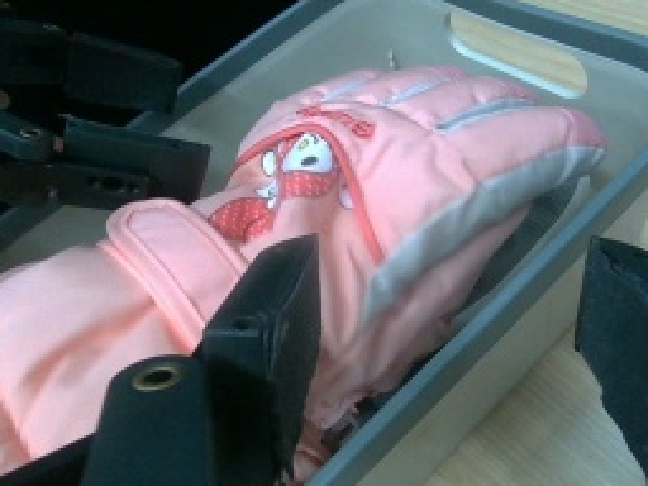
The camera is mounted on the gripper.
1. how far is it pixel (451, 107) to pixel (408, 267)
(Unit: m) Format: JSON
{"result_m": 0.058}
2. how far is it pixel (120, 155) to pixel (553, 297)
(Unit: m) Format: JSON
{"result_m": 0.142}
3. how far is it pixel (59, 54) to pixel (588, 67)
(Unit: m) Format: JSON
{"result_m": 0.199}
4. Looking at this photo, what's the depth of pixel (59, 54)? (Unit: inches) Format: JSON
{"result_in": 8.3}
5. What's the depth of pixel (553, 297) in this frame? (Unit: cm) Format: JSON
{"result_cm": 17.9}
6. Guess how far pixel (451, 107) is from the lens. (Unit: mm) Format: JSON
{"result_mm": 180}
